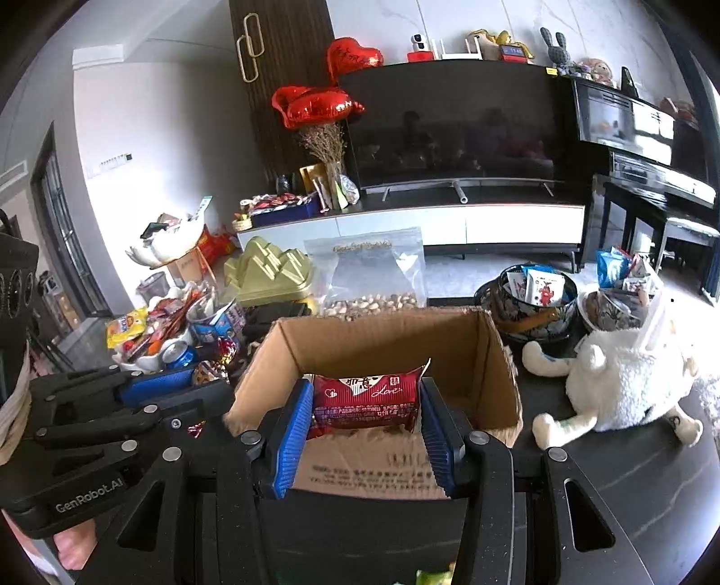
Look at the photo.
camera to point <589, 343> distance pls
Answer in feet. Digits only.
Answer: 0.9
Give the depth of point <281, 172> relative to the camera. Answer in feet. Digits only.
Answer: 5.3
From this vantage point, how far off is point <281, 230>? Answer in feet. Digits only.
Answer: 4.7
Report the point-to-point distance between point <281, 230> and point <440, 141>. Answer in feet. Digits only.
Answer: 3.3
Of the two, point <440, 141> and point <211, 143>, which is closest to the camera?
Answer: point <440, 141>
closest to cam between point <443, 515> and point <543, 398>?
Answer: point <443, 515>
